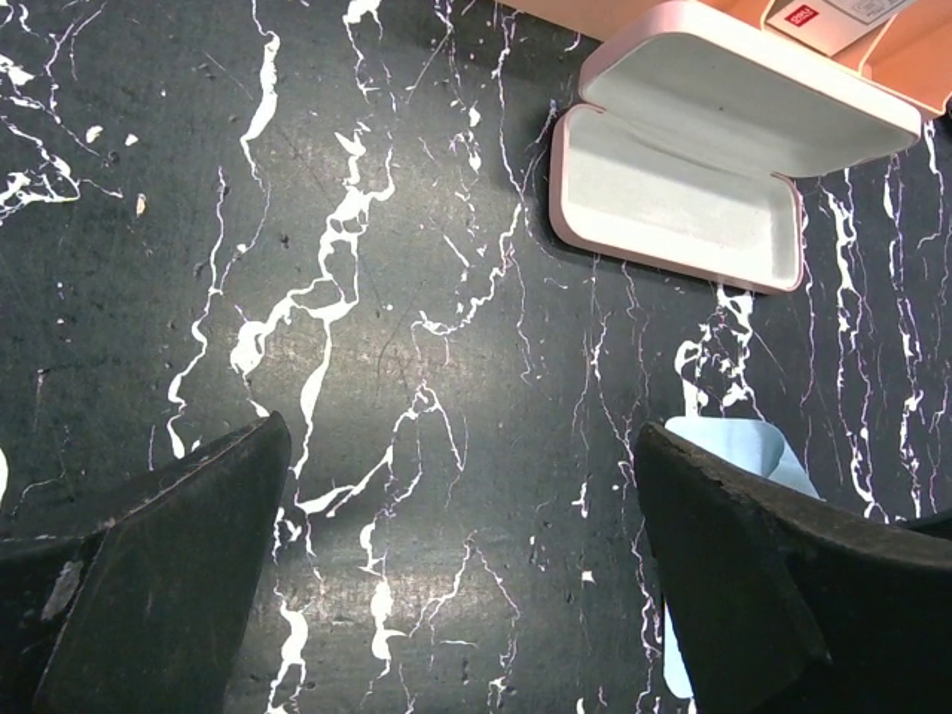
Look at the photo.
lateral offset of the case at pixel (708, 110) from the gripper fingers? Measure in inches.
4.6 in to the right
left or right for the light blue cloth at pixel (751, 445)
Right
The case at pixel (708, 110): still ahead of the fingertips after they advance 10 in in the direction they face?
No
